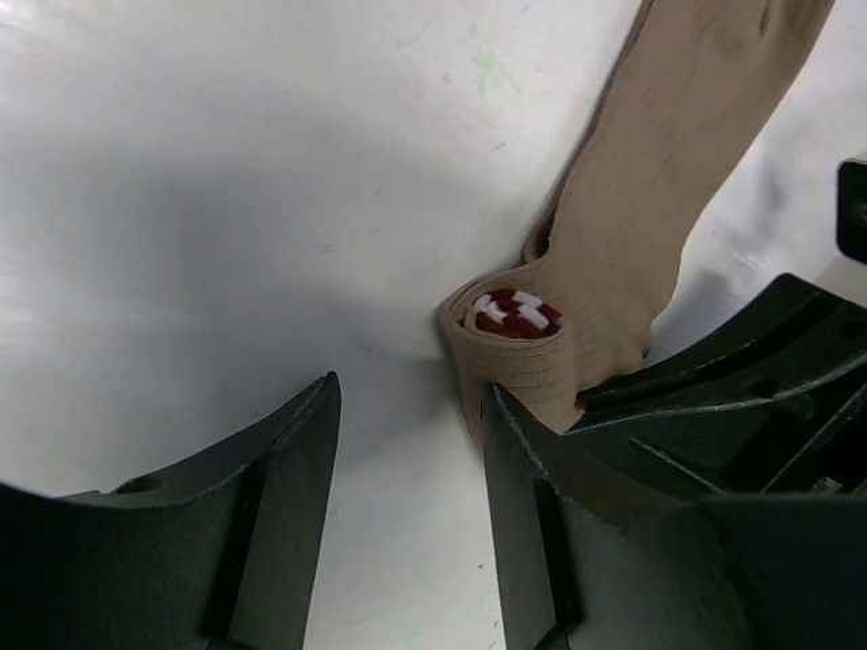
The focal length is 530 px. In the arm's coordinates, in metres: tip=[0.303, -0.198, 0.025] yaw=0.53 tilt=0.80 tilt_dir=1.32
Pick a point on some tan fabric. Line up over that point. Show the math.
Tan fabric: at (706, 68)
Spot straight below the gripper: (381, 371)
Gap right in the picture ≈ 0.130 m
Gap up in the picture ≈ 0.092 m
Picture right, in the arm's axes = (cos(yaw), sin(yaw)) = (cos(0.53), sin(0.53)) = (0.863, 0.506)
Picture up, in the arm's axes = (-sin(yaw), cos(yaw)) = (-0.506, 0.863)
Move = gap right × picture right + gap up × picture up = 0.130 × (0.863, 0.506) + 0.092 × (-0.506, 0.863) = (0.066, 0.145) m
Goal = tip + move = (0.303, -0.198) + (0.066, 0.145) = (0.369, -0.053) m
Distance to move = √(0.066² + 0.145²) = 0.159 m
Lined up before moving (within 0.02 m)? 0.159 ≥ 0.02, so no
